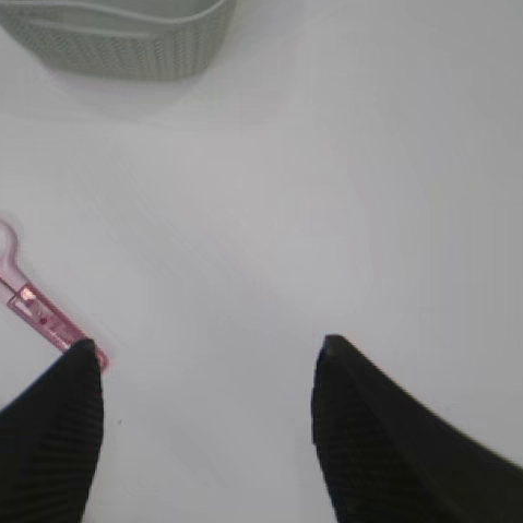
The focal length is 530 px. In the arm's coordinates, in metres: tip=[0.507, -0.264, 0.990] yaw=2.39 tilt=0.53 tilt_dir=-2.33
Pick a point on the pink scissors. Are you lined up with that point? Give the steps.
Pink scissors: pixel (2, 280)
Going straight down, the gripper lands at: (197, 316)
Gap right in the picture ≈ -0.118 m
Gap up in the picture ≈ 0.024 m
Picture right, in the arm's axes = (cos(yaw), sin(yaw)) = (cos(2.39), sin(2.39)) = (-0.731, 0.683)
Picture up, in the arm's axes = (-sin(yaw), cos(yaw)) = (-0.683, -0.731)
Move = gap right × picture right + gap up × picture up = -0.118 × (-0.731, 0.683) + 0.024 × (-0.683, -0.731) = (0.070, -0.098) m
Goal = tip + move = (0.507, -0.264) + (0.070, -0.098) = (0.577, -0.362) m
Length of the move = √(0.070² + (-0.098)²) = 0.120 m
Lined up (within 0.02 m)? 0.120 ≥ 0.02, so no
